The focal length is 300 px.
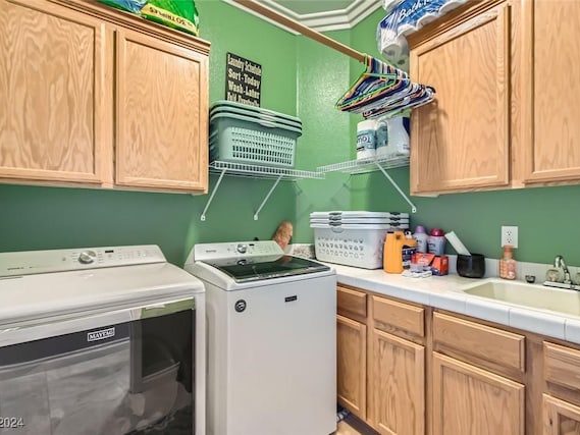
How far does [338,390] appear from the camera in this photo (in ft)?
5.97

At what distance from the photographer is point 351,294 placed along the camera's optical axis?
1728 mm

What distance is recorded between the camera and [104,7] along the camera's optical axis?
1.42m

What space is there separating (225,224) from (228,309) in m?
0.87

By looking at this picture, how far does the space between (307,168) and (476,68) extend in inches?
53.9

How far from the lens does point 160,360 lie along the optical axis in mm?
1240

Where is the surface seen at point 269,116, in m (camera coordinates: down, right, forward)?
(-0.62, -0.12, 1.83)

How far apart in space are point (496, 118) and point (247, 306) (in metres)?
1.47

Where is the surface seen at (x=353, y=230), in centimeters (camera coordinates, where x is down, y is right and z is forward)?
(9, 42, 199)

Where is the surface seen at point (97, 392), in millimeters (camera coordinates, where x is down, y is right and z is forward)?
(661, -725, 1127)

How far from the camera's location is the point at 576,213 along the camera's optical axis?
1373 millimetres

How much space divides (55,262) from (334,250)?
5.27 feet

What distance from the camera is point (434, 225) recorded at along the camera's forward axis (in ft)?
6.36

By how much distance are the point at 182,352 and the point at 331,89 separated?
2.22 metres

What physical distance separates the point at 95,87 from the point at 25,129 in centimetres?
34

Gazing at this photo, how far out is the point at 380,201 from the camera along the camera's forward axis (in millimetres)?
2294

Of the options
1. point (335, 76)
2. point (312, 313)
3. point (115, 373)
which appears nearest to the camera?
point (115, 373)

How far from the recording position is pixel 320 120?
2.53 metres

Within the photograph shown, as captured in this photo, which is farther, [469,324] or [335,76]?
[335,76]

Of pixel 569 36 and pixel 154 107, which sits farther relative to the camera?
pixel 154 107

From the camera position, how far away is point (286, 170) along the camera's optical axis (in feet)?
6.86

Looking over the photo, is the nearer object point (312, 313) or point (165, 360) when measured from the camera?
point (165, 360)

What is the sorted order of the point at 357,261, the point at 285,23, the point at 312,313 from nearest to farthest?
the point at 285,23
the point at 312,313
the point at 357,261
